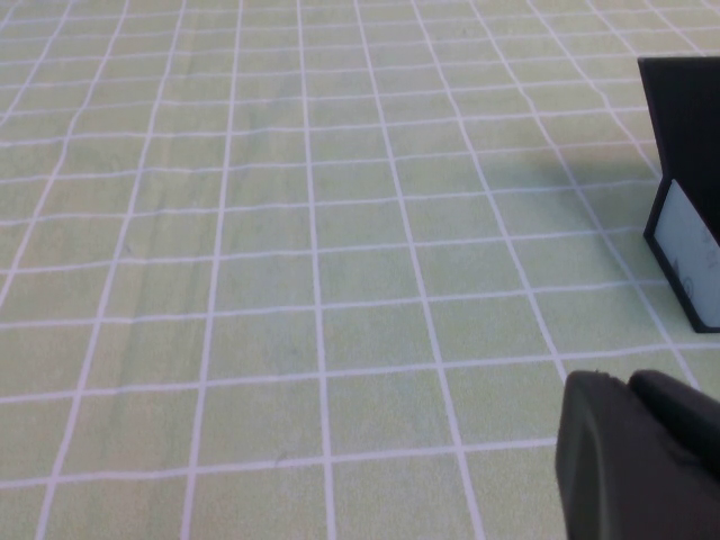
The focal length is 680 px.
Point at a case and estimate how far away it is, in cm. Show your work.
Position in the image: (685, 169)
Edge pixels: (678, 57), (678, 300)
Size in the image = 300 - 57 = 243 px
Real size ≈ 11.1 cm
Distance = focal length * real size / size in the image = 680 * 11.1 / 243 = 31.1 cm
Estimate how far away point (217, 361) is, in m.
0.297
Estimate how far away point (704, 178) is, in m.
0.305
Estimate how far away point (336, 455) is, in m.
0.261
